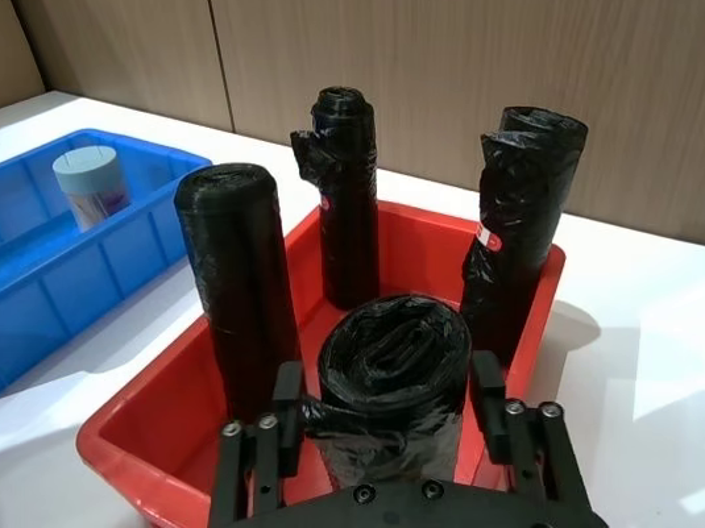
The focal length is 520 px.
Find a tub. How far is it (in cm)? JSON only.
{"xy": [92, 187], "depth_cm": 42.2}
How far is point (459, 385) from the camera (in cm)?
15.3
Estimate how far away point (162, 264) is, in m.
0.433
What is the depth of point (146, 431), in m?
0.258
